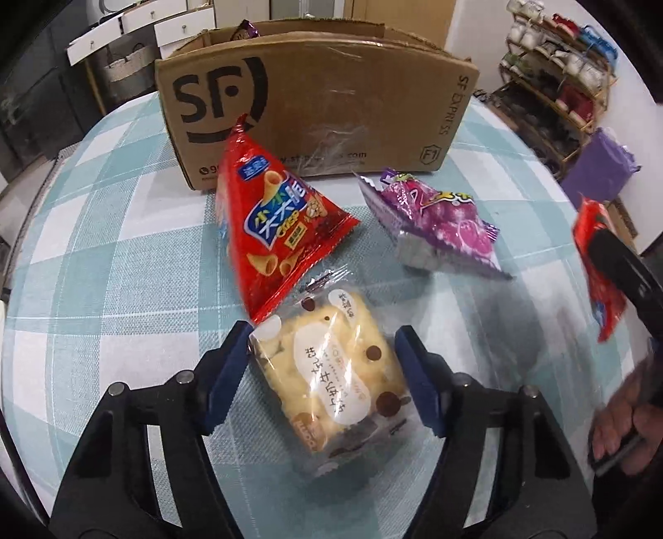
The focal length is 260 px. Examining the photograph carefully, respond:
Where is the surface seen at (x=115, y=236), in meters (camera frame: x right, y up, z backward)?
(-0.197, 0.023, -0.179)

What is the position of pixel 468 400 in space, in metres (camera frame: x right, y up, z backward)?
(0.047, -0.046, -0.065)

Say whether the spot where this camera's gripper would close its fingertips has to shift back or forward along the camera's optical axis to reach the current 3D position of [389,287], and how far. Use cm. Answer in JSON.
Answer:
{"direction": "forward", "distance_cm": 3.4}

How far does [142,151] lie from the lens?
0.797ft

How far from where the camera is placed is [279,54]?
10.4 centimetres

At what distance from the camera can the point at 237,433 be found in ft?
0.369

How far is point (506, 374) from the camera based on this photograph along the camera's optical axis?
0.129m

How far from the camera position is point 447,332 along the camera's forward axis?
14.8cm

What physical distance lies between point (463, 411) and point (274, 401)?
10.0cm

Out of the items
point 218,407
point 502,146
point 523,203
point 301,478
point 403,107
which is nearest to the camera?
point 218,407

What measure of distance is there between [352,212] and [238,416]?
16.3cm

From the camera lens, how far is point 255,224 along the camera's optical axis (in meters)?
0.127

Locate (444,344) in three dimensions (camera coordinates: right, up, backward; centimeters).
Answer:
(7.6, -5.3, -14.4)

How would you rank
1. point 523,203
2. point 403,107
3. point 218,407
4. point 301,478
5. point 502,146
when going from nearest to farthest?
point 218,407
point 301,478
point 403,107
point 523,203
point 502,146

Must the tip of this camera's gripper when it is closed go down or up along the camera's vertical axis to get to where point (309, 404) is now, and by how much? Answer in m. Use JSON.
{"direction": "down", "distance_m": 0.030}

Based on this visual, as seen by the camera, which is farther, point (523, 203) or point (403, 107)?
point (523, 203)

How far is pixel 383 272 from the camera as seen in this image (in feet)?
0.561

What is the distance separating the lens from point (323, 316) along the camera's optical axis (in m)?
0.125

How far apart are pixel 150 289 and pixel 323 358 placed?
14.0 cm

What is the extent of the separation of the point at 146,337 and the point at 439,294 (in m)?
0.206

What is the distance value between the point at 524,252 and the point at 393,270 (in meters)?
0.141

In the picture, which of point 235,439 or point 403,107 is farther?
point 403,107

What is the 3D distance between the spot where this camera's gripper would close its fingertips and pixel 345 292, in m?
0.022

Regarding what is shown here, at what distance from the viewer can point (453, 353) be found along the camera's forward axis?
14.0cm

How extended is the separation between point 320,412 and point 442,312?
0.103 m

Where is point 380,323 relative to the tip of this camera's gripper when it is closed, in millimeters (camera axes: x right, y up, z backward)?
(34, -3, -18)
